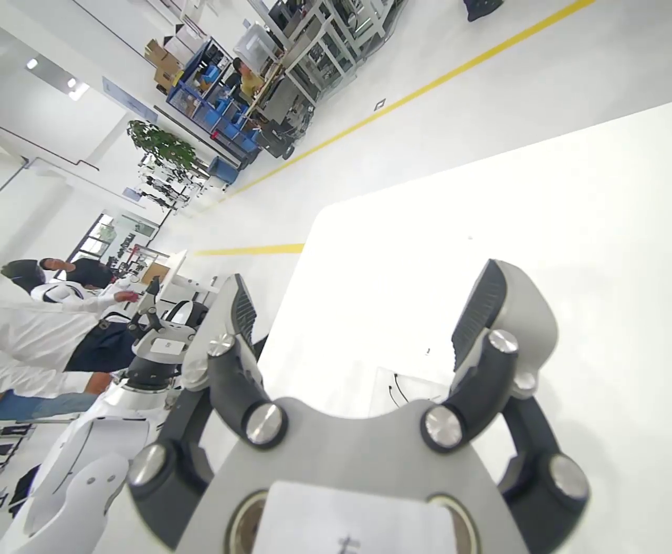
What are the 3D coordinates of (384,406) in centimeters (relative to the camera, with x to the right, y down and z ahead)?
(4.6, 23.8, 37.5)

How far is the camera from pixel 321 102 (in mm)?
3904

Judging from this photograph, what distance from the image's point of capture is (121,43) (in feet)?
12.36

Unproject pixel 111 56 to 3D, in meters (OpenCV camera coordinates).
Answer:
(-3.901, -3.222, 3.689)

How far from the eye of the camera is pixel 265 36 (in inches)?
136.42

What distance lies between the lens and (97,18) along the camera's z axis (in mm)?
3540

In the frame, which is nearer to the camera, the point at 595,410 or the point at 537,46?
the point at 595,410

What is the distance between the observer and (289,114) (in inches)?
150.15

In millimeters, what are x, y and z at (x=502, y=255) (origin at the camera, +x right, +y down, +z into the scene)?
(229, -5, 363)

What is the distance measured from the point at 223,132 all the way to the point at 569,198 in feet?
18.06

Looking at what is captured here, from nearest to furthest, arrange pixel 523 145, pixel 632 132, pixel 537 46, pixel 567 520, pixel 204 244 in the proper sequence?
pixel 567 520 → pixel 632 132 → pixel 523 145 → pixel 537 46 → pixel 204 244

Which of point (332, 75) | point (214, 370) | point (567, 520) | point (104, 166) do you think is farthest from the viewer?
point (104, 166)

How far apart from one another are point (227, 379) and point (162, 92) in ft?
19.84

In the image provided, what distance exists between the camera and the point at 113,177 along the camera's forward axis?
16.979 feet

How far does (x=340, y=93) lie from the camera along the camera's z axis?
11.348 ft

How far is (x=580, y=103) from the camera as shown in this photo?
1.11m

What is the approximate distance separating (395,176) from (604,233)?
5.307 feet

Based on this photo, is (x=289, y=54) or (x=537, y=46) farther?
(x=289, y=54)

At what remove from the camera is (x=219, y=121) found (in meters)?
4.28

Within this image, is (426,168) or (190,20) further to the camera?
(190,20)

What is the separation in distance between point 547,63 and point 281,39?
366.0 cm

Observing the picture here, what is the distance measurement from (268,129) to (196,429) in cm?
434.3

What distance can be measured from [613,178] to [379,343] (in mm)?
422
